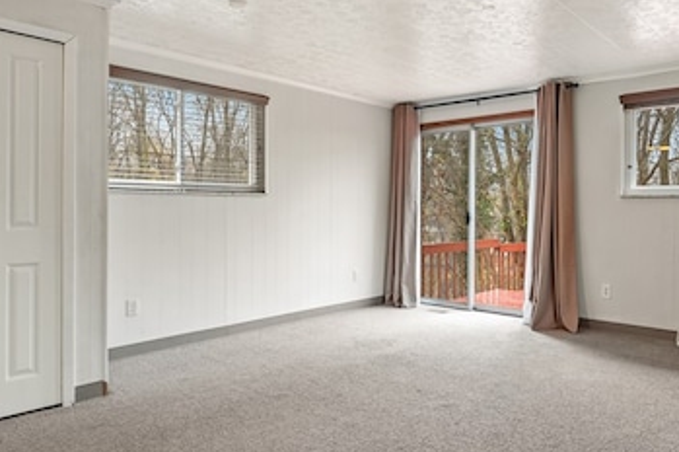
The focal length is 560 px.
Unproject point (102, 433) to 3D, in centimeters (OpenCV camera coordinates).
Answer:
(-115, 102, 298)

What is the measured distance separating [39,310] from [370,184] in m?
3.80

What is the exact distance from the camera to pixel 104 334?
360 centimetres

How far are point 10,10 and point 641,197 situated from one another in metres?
4.72

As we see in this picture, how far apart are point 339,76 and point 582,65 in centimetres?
217

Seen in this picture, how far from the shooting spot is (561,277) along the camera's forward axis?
504 cm

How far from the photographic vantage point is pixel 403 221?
20.7 ft

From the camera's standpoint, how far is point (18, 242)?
3.22 meters

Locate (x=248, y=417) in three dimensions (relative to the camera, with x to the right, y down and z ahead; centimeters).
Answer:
(-47, 102, 312)

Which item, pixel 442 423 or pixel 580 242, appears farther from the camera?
pixel 580 242

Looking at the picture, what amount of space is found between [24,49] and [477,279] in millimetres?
4500

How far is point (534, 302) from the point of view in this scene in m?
5.17

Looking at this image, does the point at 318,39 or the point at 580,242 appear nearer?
the point at 318,39

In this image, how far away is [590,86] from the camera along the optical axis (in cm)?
499

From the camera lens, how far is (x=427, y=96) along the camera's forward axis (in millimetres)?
5996

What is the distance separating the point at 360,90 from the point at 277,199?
57.0 inches

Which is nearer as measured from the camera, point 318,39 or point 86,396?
point 86,396

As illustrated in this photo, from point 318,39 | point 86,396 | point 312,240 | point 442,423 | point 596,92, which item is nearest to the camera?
point 442,423

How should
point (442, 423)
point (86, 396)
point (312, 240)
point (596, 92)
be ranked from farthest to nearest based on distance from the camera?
point (312, 240) > point (596, 92) > point (86, 396) > point (442, 423)

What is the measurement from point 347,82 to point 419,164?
4.50 feet

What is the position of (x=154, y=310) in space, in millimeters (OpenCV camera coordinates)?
(-1421, 658, 4663)

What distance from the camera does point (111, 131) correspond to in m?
4.43

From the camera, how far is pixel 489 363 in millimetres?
4054
